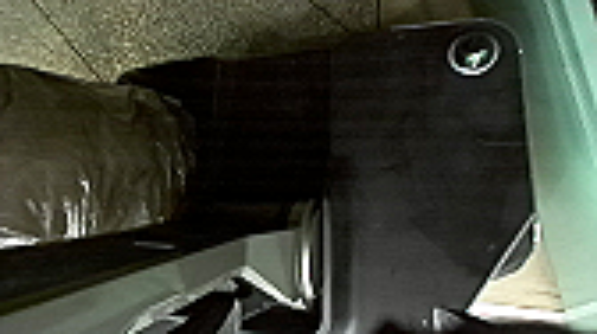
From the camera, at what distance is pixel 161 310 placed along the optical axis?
0.180 m

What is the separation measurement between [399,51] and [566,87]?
8.27 inches

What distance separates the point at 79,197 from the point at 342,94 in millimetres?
322

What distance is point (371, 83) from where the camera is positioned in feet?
1.402

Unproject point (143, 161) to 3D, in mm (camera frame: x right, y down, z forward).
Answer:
(-167, -5, 348)

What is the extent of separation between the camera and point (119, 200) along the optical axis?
31.9 cm

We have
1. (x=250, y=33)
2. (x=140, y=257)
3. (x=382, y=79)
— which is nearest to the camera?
(x=140, y=257)

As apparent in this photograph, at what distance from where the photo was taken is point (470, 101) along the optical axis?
1.278ft

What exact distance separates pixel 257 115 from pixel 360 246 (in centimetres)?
23.4

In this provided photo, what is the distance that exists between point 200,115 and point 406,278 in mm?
360

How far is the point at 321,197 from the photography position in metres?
0.389

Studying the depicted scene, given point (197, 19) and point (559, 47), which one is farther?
point (197, 19)

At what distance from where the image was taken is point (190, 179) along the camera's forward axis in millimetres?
442

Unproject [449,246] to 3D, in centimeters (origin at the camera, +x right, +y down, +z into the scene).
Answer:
(17.7, 9.4, 37.4)

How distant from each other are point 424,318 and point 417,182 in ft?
0.511

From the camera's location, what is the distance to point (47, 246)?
200 mm

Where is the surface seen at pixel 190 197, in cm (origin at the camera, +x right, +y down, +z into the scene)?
(-14.6, 4.2, 43.5)

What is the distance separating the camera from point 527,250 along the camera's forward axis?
14.37 inches

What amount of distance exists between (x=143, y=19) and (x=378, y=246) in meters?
0.878

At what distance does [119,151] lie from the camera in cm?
32.5

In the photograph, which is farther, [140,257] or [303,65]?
[303,65]

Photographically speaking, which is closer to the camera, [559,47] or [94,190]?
[94,190]

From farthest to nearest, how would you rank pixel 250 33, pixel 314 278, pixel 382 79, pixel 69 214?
pixel 250 33 > pixel 382 79 > pixel 314 278 > pixel 69 214
